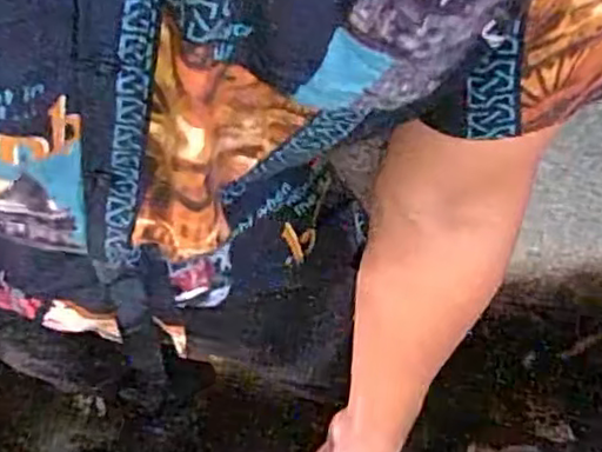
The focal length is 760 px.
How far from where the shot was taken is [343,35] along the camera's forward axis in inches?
10.40

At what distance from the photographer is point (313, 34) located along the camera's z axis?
264mm

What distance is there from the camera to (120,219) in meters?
0.367

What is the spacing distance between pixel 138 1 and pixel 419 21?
0.097m

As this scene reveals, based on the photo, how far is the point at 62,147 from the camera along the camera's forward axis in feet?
1.061

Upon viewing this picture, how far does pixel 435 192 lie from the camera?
0.393 meters

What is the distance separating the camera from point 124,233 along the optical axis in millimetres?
372

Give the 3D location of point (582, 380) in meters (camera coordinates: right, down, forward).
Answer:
(0.494, 0.267, 1.320)

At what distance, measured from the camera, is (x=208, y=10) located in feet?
0.800

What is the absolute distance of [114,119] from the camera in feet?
1.032

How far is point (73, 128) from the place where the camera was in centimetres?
32.1

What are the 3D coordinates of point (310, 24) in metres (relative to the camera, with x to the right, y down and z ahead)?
(0.004, -0.070, 0.259)

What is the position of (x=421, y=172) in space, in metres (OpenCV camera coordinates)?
(0.064, -0.029, 0.392)
